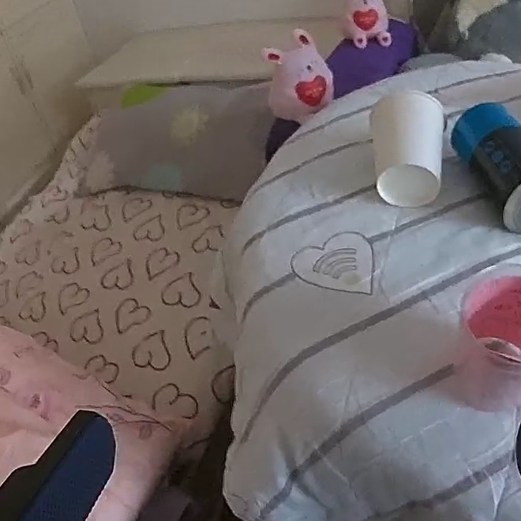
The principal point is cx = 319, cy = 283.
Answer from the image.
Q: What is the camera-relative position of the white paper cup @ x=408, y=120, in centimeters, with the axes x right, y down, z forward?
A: (8.0, -13.0, 38.6)
